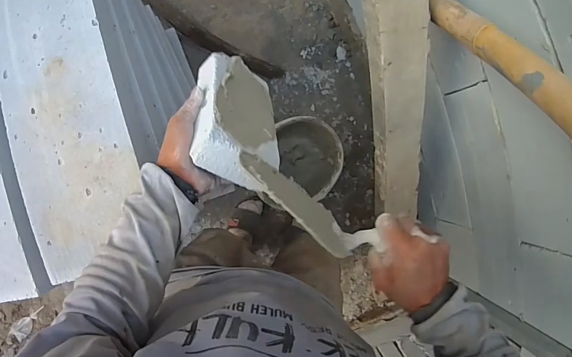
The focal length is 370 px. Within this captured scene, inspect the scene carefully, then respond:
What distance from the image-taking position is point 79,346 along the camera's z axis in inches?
9.81

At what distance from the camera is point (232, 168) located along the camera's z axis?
1.346 feet

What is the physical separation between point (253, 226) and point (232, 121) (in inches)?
34.33

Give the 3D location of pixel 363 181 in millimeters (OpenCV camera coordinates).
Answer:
(285, 13, 1333)

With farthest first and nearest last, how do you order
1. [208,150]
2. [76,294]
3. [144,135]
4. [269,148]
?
1. [144,135]
2. [269,148]
3. [208,150]
4. [76,294]

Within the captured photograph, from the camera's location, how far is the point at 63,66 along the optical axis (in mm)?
457

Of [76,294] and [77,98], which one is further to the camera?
[77,98]

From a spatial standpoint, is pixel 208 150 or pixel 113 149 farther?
pixel 113 149

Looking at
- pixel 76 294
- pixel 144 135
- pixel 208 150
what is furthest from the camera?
pixel 144 135

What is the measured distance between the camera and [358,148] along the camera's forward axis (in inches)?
51.79

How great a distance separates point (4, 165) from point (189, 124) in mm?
320

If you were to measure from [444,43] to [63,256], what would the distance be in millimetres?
871

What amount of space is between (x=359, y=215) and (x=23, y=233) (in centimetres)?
113.6

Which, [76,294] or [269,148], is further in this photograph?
[269,148]

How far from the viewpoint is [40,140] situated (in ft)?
1.481

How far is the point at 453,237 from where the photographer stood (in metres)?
0.992

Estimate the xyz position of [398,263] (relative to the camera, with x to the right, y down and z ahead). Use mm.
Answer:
(123, 88, 373)

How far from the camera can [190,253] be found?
59.3 centimetres

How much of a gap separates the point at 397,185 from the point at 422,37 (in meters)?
0.352

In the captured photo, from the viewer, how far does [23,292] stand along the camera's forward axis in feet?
1.502

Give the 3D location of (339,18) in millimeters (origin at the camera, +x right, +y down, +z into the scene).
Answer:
(220, -595, 1282)

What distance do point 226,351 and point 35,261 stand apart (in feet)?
1.264

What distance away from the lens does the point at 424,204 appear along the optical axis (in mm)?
1129
